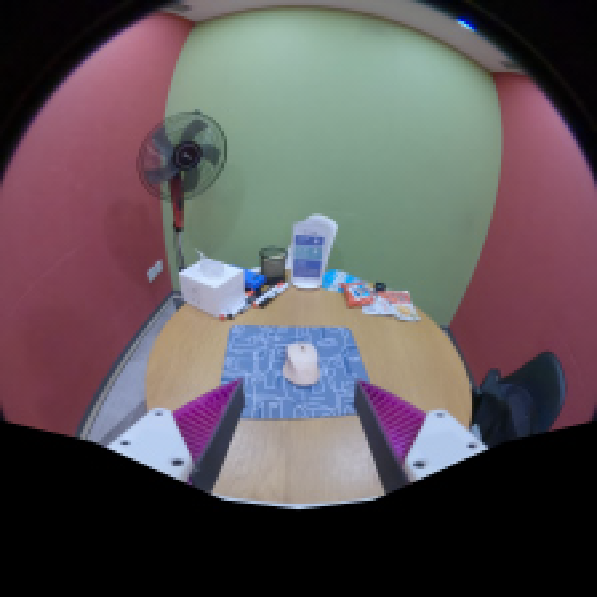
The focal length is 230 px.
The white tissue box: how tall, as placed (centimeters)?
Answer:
about 9.2 cm
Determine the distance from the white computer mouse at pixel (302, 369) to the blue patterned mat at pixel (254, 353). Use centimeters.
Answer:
about 12.3 cm
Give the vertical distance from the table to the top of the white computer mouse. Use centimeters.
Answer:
about 4.6 cm
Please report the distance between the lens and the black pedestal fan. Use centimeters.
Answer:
about 76.4 cm
